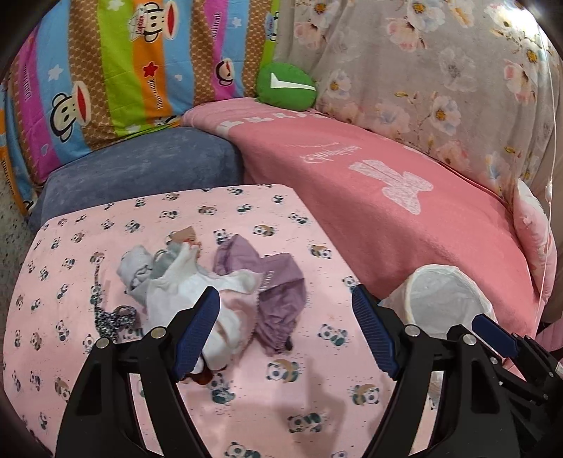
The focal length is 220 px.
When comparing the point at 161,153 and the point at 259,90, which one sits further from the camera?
the point at 259,90

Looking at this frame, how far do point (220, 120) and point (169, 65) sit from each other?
1.166 ft

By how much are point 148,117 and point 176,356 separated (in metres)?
0.966

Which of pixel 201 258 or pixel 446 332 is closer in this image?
pixel 201 258

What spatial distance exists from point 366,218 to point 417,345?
41.5 cm

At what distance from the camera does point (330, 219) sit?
521mm

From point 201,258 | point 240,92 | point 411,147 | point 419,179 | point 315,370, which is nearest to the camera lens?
point 315,370

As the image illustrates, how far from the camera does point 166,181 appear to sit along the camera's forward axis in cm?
54.9

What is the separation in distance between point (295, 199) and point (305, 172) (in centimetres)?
10.1

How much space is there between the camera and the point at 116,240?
291 mm

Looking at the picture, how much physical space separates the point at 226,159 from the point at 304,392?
0.693 m

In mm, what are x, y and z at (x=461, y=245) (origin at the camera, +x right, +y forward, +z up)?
(382, 360, -31)

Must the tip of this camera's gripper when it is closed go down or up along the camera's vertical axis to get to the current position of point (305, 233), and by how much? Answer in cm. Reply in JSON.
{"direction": "up", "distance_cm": 3.1}

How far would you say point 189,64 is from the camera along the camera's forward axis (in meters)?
0.648

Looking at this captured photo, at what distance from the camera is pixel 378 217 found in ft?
1.414

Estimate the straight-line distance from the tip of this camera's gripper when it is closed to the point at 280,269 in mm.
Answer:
104

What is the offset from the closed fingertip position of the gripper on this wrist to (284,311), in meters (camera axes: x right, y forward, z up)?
(-0.002, 0.081, -0.047)

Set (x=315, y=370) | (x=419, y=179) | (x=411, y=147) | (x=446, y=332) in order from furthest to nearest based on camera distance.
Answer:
(x=411, y=147) → (x=419, y=179) → (x=446, y=332) → (x=315, y=370)

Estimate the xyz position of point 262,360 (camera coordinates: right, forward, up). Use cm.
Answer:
(-2.6, 20.6, -14.1)

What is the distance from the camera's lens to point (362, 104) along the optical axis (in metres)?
0.927

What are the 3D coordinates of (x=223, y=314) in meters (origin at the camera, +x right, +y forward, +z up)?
(-0.057, 0.182, -0.076)

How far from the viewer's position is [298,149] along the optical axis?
564mm

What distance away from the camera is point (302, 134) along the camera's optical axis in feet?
2.234

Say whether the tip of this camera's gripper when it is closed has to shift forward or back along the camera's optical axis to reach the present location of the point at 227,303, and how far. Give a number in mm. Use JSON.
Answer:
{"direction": "forward", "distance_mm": 78}

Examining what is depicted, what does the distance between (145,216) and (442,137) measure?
1109mm

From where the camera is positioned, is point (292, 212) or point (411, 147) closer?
point (292, 212)

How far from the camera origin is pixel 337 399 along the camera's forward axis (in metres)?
0.177
